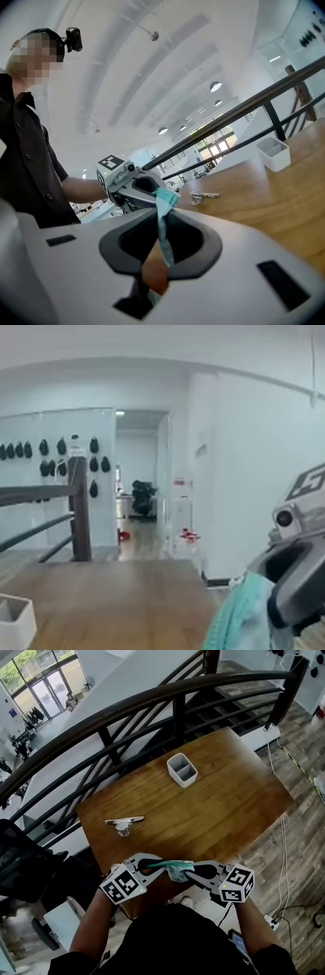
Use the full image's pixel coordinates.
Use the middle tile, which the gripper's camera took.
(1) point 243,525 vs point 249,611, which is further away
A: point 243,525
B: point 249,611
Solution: A
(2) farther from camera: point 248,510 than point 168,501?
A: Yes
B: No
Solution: B
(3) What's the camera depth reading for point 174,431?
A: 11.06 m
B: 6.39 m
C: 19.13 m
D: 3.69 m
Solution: D
